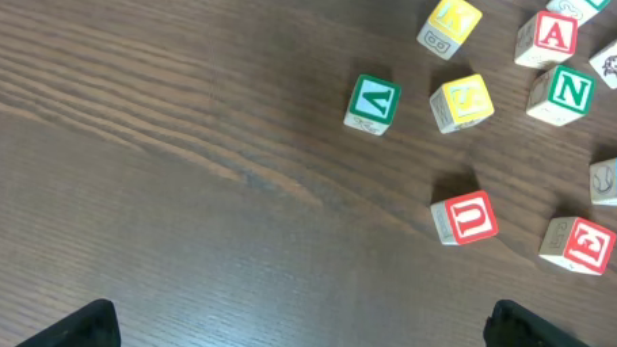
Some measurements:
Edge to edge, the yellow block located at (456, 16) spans 30 millimeters.
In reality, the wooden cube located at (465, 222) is 38 millimeters wide.
